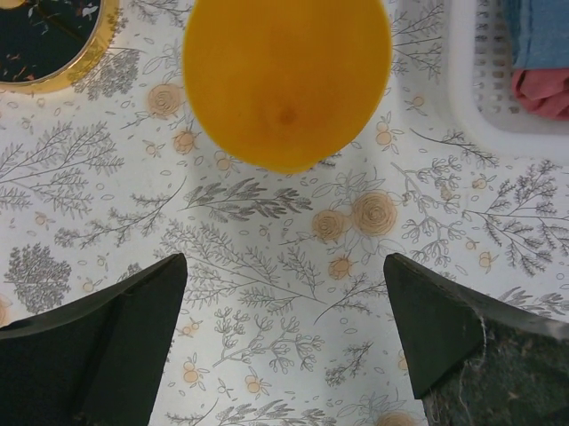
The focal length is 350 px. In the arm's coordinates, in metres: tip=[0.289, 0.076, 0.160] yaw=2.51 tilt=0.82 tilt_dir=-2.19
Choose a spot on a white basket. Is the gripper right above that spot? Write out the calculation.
White basket: pixel (483, 19)
Where the gripper would land: (290, 228)
Offset right in the image ≈ 0.159 m
Offset up in the image ≈ 0.172 m
Image right, in the arm's axes = (cos(yaw), sin(yaw)) = (cos(2.51), sin(2.51)) = (-0.807, 0.590)
Image up, in the arm's axes = (-sin(yaw), cos(yaw)) = (-0.590, -0.807)
Move = offset right × image right + offset up × image up = 0.159 × (-0.807, 0.590) + 0.172 × (-0.590, -0.807) = (-0.230, -0.045) m
Goal = tip + move = (0.289, 0.076) + (-0.230, -0.045) = (0.059, 0.031) m
Distance to move = √((-0.230)² + (-0.045)²) = 0.234 m
Lined up (within 0.02 m)? 0.234 ≥ 0.02, so no
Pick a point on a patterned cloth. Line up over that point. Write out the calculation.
Patterned cloth: pixel (116, 182)
Where the gripper would land: (290, 228)
Offset right in the image ≈ -0.151 m
Offset up in the image ≈ 0.041 m
Image right, in the arm's axes = (cos(yaw), sin(yaw)) = (cos(2.51), sin(2.51)) = (-0.807, 0.590)
Image up, in the arm's axes = (-sin(yaw), cos(yaw)) = (-0.590, -0.807)
Move = offset right × image right + offset up × image up = -0.151 × (-0.807, 0.590) + 0.041 × (-0.590, -0.807) = (0.098, -0.122) m
Goal = tip + move = (0.289, 0.076) + (0.098, -0.122) = (0.387, -0.046) m
Distance to move = √(0.098² + (-0.122)²) = 0.156 m
Lined up to begin with (within 0.02 m)? 0.156 ≥ 0.02, so no
